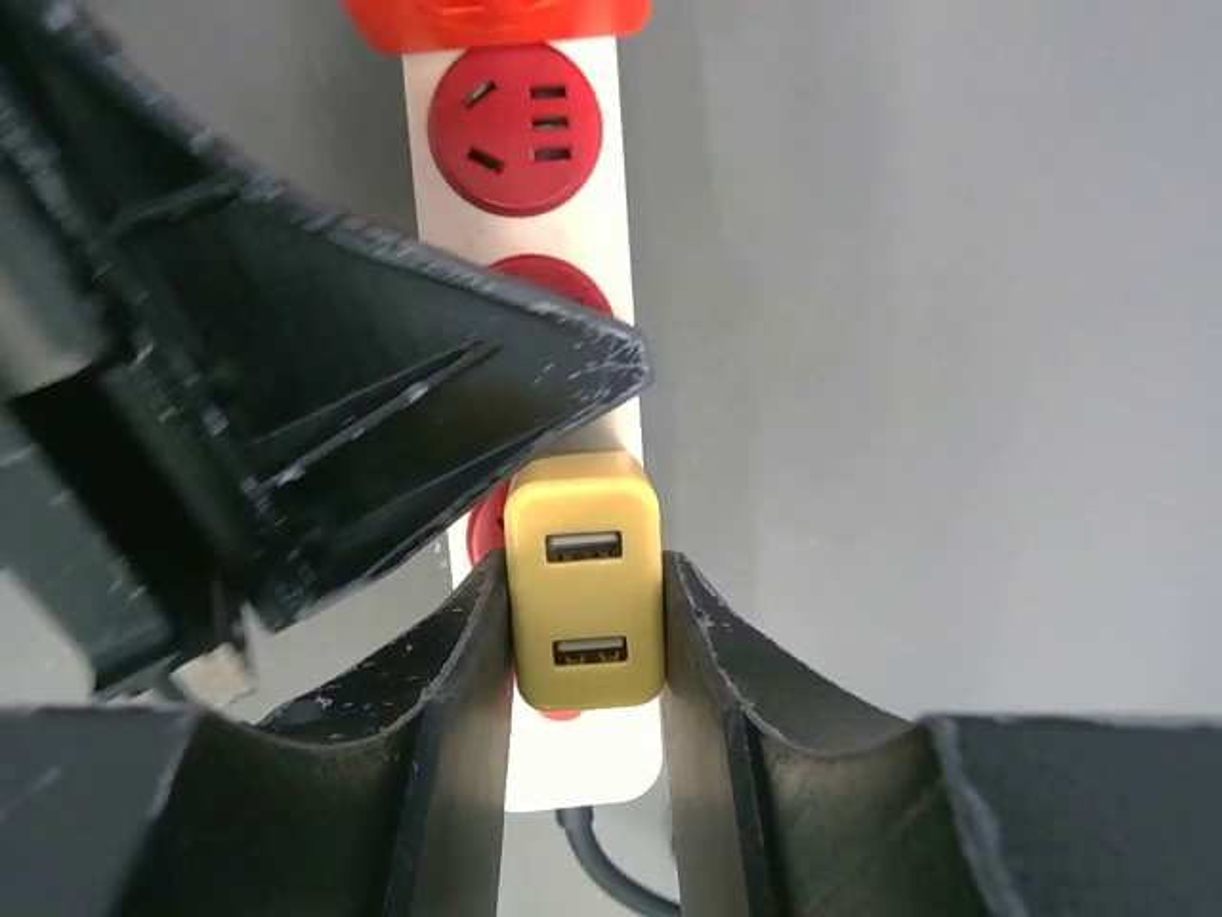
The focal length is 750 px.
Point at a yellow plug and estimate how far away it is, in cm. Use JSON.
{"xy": [585, 570], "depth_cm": 12.6}
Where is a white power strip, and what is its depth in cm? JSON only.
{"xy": [613, 191], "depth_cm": 16.3}
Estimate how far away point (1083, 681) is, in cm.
25.3
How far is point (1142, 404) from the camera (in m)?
0.231
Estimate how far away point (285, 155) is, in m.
0.194
